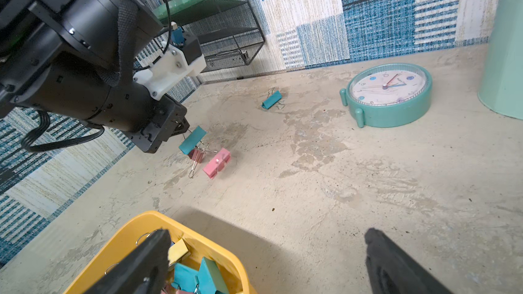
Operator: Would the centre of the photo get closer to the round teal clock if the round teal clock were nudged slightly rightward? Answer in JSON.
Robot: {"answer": "no"}
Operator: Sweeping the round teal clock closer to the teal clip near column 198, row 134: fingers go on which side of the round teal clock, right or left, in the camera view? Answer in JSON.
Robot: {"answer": "right"}
